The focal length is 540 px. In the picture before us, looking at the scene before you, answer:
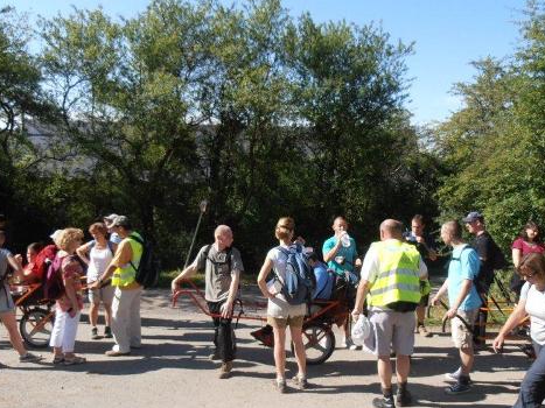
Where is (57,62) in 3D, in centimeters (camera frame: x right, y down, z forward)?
(-653, -431, 1682)

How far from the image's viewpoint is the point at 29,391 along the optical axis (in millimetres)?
5855

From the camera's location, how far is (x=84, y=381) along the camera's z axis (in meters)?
6.20

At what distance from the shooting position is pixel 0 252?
22.4 feet

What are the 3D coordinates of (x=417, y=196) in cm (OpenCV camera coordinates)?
(613, -32, 2267)

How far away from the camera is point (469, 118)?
81.5 feet

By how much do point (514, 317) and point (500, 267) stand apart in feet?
7.25

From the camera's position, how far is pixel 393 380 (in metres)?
6.23

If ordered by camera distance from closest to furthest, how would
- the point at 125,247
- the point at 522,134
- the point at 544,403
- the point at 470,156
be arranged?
the point at 544,403, the point at 125,247, the point at 522,134, the point at 470,156

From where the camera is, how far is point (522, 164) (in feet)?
41.6

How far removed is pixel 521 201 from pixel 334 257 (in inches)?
274

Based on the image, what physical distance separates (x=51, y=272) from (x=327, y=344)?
371 cm

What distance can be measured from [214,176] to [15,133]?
650 cm

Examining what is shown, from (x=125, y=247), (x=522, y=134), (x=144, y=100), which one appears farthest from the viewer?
(x=144, y=100)

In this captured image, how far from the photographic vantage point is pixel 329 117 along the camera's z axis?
59.6 ft

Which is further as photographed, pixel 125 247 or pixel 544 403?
pixel 125 247

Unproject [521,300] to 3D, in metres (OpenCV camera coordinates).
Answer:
(2.40, 0.93, 5.11)

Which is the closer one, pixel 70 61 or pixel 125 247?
pixel 125 247

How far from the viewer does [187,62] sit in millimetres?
17381

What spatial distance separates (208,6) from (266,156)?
514 cm

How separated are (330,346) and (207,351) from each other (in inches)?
71.7

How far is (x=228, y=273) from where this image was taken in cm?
656

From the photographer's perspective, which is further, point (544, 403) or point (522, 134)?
point (522, 134)
